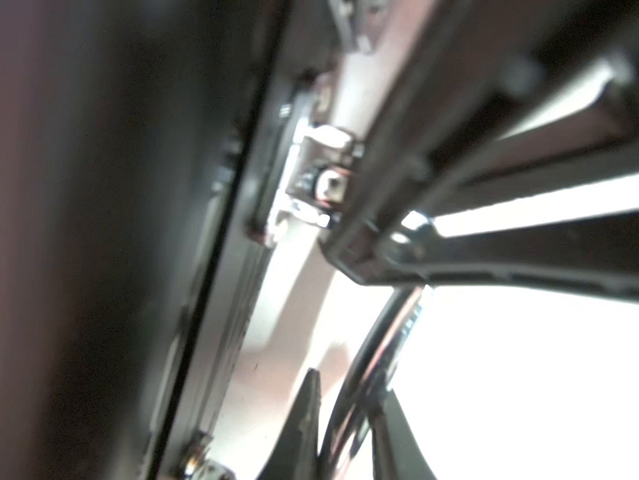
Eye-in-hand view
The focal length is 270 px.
**depth from camera for the surface at (382, 339)**
8.0 centimetres

**Depth check: is the surface at (325, 387) in front of the surface at (398, 319) from the camera's point of view? Write 1 for yes and 0 for no.**
0

**At what distance from the camera does the surface at (305, 443) appear?**
6.8 centimetres

**What is the depth value of the surface at (378, 391)?**
7.8 centimetres

**Next, the distance between the surface at (325, 387) and the surface at (382, 339).**
5.9 centimetres

